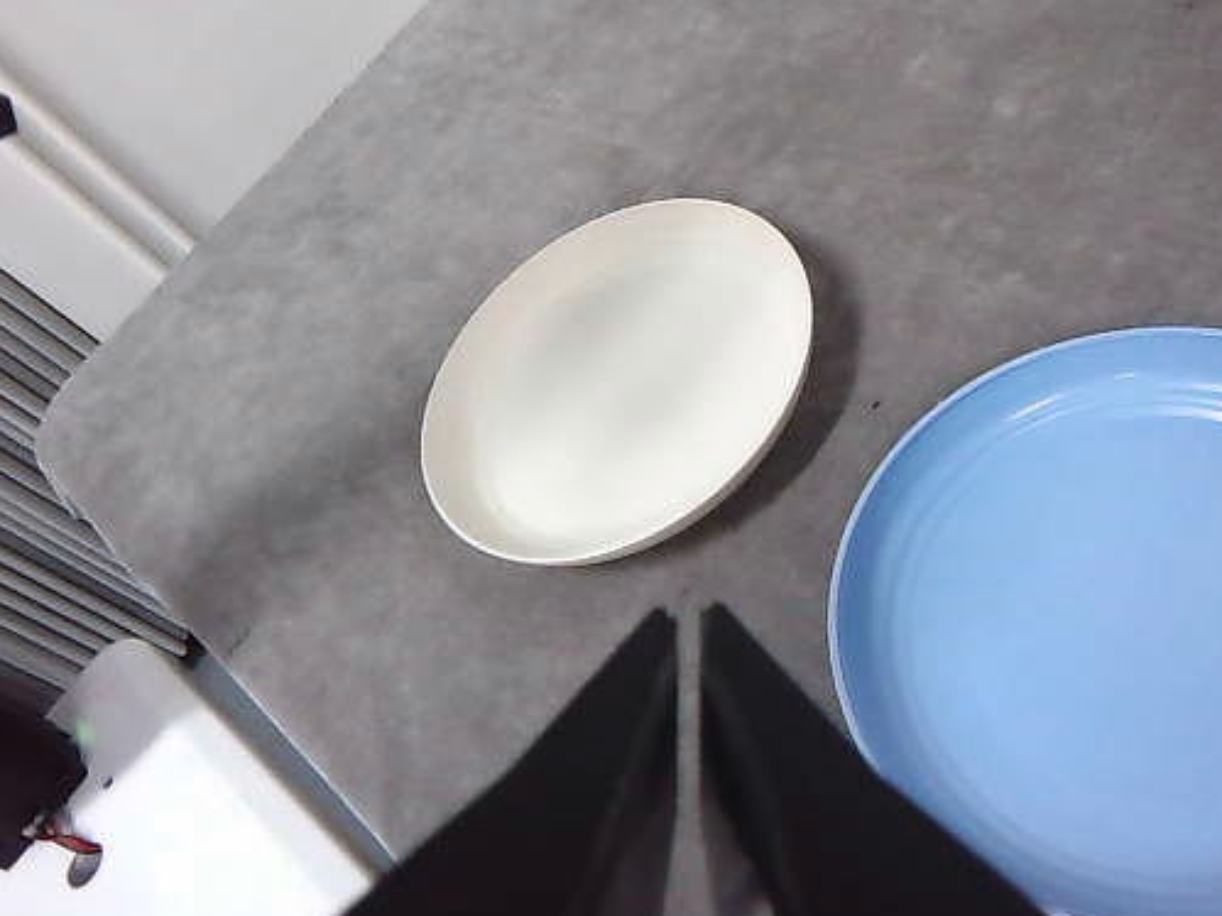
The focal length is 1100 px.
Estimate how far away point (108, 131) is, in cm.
129.3
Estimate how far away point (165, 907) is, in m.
0.470
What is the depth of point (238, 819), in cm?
48.1
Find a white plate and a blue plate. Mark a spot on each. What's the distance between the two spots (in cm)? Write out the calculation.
White plate: pixel (628, 371), depth ≈ 52.4 cm
Blue plate: pixel (1139, 615), depth ≈ 35.6 cm
Offset in the image plane ≈ 19.0 cm
Depth offset = 52.4 − 35.6 = 16.8 cm
Total distance = √(offset in the image plane² + depth offset²) = √(19.0² + 16.8²) = 25.4 cm
